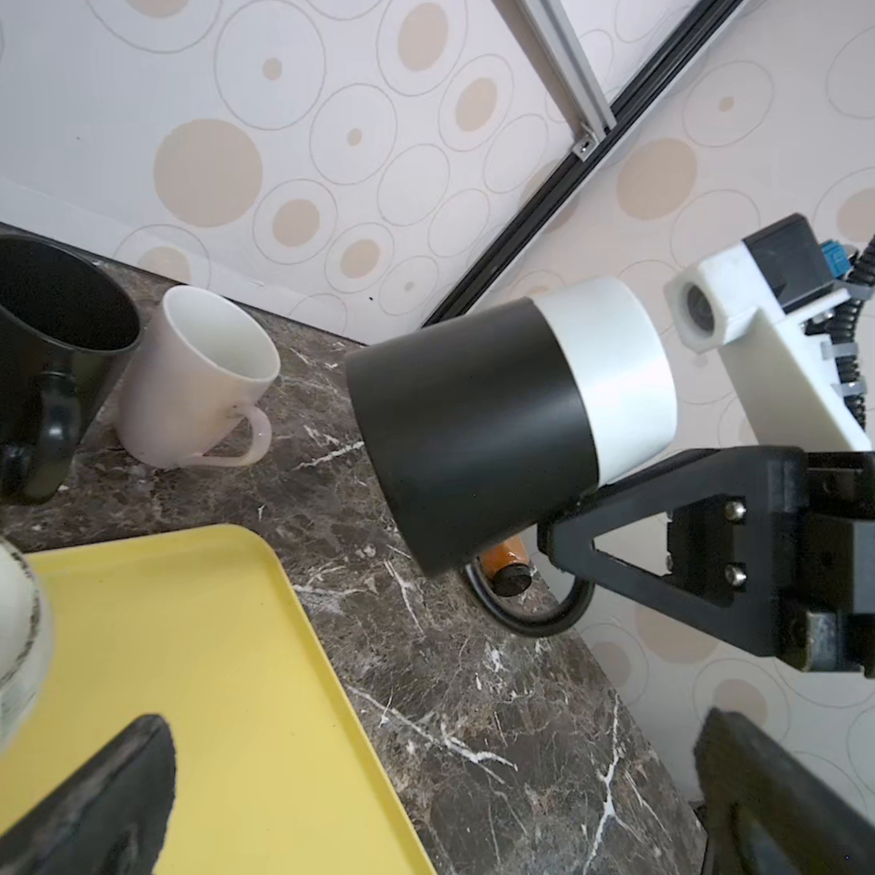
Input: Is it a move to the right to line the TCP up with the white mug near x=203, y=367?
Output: No
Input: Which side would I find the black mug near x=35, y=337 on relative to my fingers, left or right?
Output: Left
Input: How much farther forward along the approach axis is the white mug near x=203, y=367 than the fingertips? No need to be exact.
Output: 245 mm
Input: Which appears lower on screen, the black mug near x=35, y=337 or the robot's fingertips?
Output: The robot's fingertips
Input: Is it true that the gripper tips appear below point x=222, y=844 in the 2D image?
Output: No
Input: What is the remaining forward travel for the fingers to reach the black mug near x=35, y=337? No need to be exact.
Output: 184 mm
